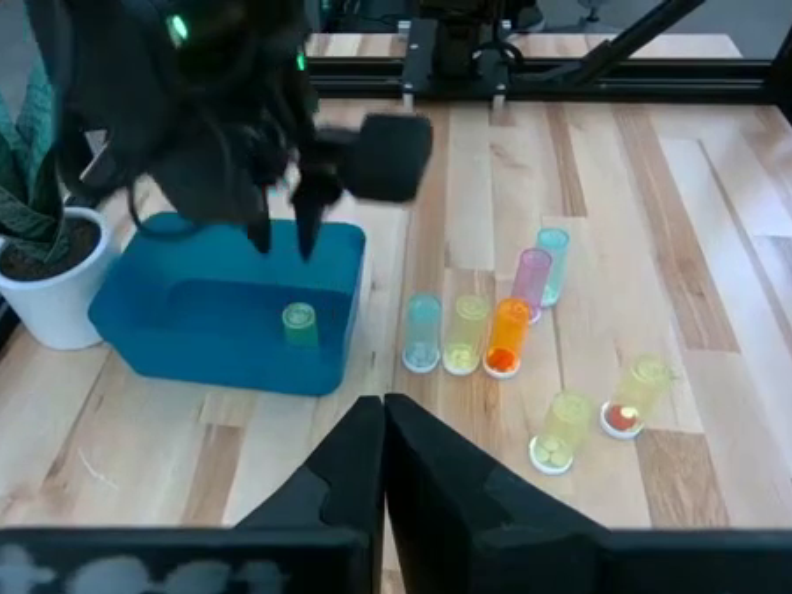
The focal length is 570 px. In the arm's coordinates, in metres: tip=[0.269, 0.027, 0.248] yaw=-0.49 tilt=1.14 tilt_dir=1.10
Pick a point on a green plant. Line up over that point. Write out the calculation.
Green plant: pixel (51, 280)
Spot straight below the gripper: below the picture
Gap right in the picture ≈ -0.226 m
Gap up in the picture ≈ 0.252 m
Picture right, in the arm's axes = (cos(yaw), sin(yaw)) = (cos(-0.49), sin(-0.49)) = (0.882, -0.471)
Picture up, in the arm's axes = (-sin(yaw), cos(yaw)) = (0.471, 0.882)
Move = gap right * picture right + gap up * picture up = -0.226 * (0.882, -0.471) + 0.252 * (0.471, 0.882) = (-0.081, 0.329) m
Target = tip + move = (0.269, 0.027) + (-0.081, 0.329) = (0.188, 0.356) m
Distance to move = sqrt((-0.081)^2 + 0.329^2) = 0.339 m
Lined up to begin with (within 0.02 m)? 0.339 >= 0.02, so no
